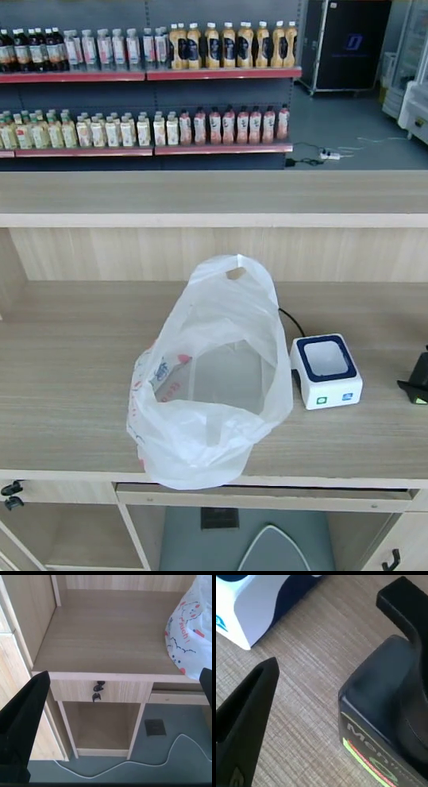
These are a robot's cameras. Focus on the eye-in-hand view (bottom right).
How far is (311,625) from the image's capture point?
21.0 cm

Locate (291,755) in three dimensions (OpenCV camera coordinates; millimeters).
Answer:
(-20, 50, 173)

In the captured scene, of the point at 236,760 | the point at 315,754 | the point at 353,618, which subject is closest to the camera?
the point at 236,760

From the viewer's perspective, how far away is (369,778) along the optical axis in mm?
164

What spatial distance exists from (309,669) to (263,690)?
9.1 cm

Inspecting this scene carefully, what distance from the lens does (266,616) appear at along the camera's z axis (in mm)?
191

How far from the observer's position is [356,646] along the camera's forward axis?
0.200m

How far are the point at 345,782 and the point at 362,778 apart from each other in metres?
0.012

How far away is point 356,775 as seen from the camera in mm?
166

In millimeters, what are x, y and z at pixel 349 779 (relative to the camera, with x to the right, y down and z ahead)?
(18, 65, 165)

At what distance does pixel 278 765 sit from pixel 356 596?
150 millimetres

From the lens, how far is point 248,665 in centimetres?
19.8

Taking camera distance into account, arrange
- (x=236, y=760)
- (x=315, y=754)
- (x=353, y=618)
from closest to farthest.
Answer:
(x=236, y=760) → (x=315, y=754) → (x=353, y=618)

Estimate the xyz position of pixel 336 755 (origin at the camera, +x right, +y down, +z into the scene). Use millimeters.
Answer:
(11, 51, 171)

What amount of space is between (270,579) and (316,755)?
0.123 meters

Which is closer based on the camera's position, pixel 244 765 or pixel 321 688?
pixel 244 765

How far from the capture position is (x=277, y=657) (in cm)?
20.0

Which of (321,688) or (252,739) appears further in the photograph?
(321,688)

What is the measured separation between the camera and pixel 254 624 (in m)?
0.185

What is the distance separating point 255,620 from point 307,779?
114 millimetres

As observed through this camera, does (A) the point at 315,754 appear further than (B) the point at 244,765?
Yes

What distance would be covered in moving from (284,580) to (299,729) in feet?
0.352

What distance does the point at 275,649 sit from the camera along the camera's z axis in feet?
0.664
